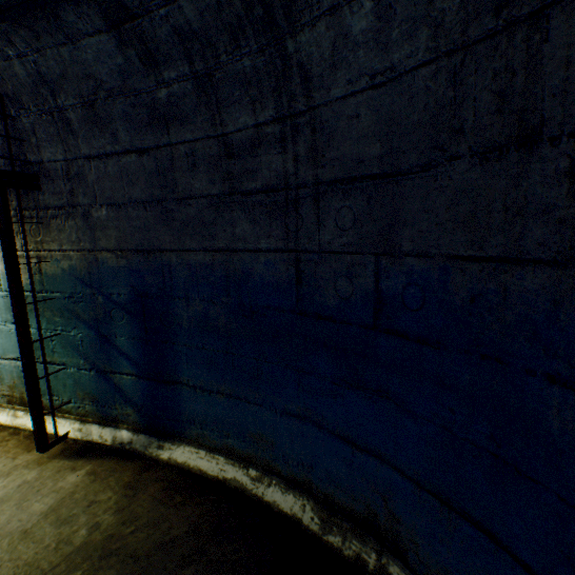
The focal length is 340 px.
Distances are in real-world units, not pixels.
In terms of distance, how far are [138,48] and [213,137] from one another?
621 mm

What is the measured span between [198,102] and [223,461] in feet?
7.66

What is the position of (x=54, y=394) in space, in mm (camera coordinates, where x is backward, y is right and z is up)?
(-2999, -2053, -943)

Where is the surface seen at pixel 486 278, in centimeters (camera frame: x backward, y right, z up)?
(-110, 66, 3)

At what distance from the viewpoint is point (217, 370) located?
2311mm

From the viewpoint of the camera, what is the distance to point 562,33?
85cm

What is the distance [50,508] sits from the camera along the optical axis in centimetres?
218

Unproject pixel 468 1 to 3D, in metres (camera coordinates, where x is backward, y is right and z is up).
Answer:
(-1.01, 0.55, 0.87)

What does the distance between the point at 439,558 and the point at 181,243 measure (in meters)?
2.15

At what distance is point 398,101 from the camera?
50.8 inches

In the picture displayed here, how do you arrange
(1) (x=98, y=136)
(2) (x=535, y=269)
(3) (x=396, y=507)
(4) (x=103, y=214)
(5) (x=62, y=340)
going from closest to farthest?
(2) (x=535, y=269), (3) (x=396, y=507), (1) (x=98, y=136), (4) (x=103, y=214), (5) (x=62, y=340)

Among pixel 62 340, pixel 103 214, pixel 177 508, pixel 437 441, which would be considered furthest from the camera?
pixel 62 340

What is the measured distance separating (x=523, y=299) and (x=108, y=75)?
252 centimetres

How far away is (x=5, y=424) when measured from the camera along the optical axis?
10.3ft

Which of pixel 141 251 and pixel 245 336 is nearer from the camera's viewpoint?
pixel 245 336

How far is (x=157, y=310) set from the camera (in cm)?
247

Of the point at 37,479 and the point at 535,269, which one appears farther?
the point at 37,479

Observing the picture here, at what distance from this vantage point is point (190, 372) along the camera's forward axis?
8.00 feet

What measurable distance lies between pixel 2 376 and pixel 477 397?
389 centimetres

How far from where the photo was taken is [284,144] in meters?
1.74

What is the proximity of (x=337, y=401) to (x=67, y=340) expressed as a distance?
2359 millimetres

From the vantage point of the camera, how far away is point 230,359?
7.36 ft

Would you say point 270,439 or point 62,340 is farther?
point 62,340
